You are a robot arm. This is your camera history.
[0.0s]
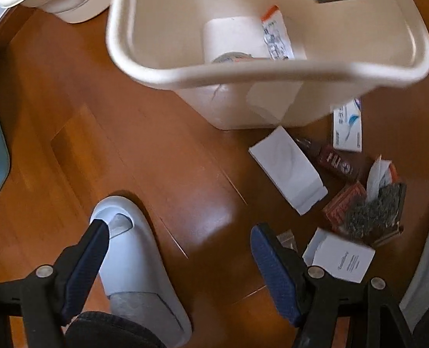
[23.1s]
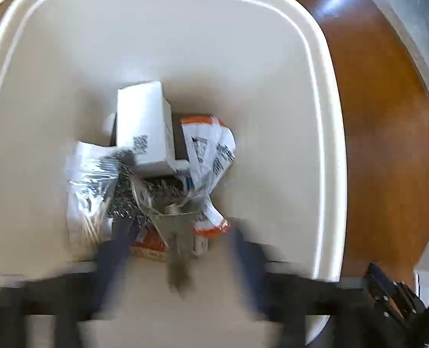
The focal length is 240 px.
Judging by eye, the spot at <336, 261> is 0.130 metres from the camera.
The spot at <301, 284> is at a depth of 0.075 metres.
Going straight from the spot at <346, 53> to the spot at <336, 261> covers 0.584 metres.
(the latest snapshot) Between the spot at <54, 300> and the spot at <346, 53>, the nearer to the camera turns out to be the spot at <54, 300>.
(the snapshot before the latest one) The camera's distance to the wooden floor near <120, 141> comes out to 0.380 metres.
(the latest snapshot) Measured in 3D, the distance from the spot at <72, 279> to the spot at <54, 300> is 0.011 metres.
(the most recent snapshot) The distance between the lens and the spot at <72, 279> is 0.065 metres.
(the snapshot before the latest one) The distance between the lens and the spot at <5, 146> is 0.417 metres.
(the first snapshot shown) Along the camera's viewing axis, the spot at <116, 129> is 0.381 metres out.
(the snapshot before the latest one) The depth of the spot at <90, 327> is 0.214 metres.
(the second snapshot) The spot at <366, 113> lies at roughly 0.483 metres from the camera.
